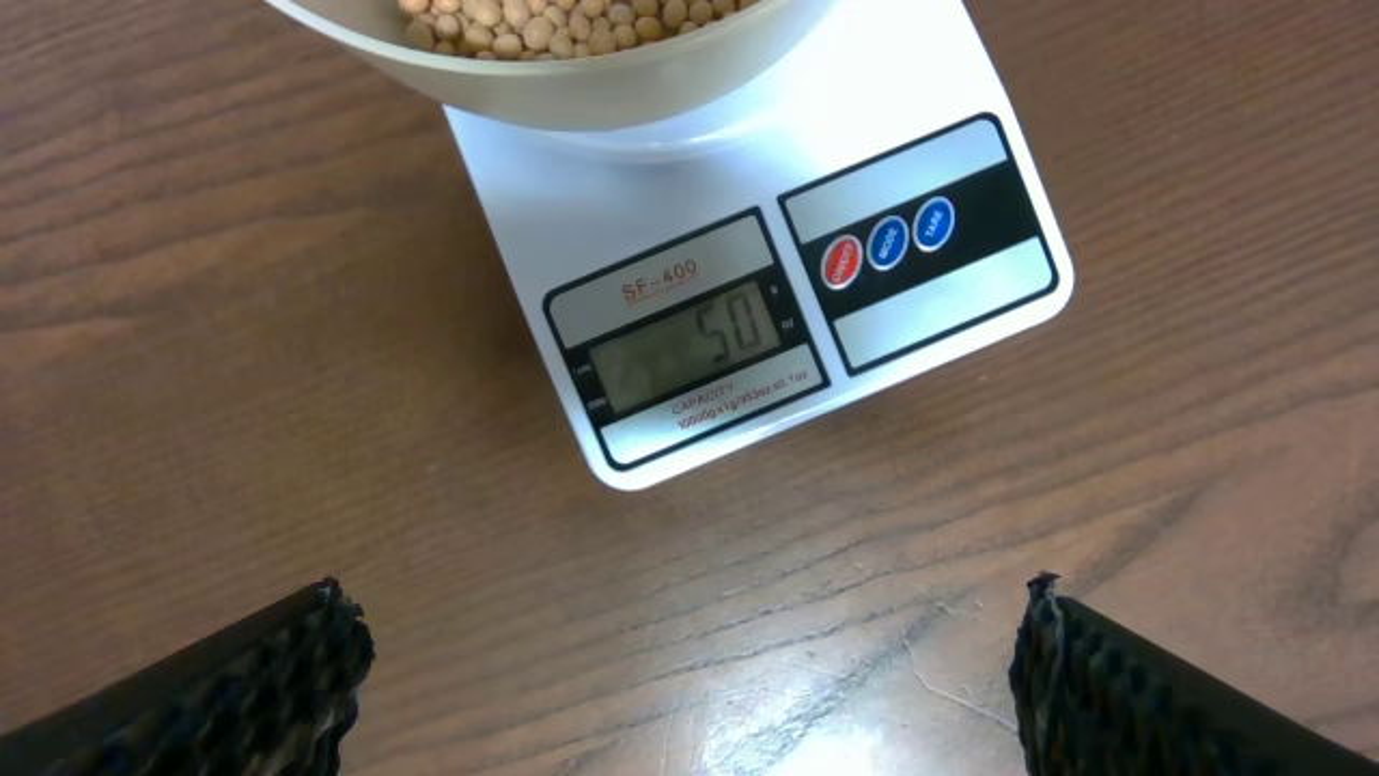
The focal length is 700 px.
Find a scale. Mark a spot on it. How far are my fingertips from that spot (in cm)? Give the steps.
Where the fingertips would meet: at (688, 636), depth ≈ 9.5 cm
Scale: at (778, 246), depth ≈ 19.8 cm
Forward = object depth - fingertip depth = 19.8 - 9.5 = 10.3 cm
Right of the fingertips ≈ 2.5 cm
Down from the fingertips ≈ -7.4 cm
Distance = sqrt(forward^2 + right^2 + down^2) = sqrt(10.3^2 + 2.5^2 + (-7.4)^2) = 12.9 cm
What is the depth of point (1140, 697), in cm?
7.4
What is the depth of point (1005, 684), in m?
0.21
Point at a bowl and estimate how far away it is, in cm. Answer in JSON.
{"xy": [619, 89], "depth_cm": 13.0}
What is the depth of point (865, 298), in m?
0.20
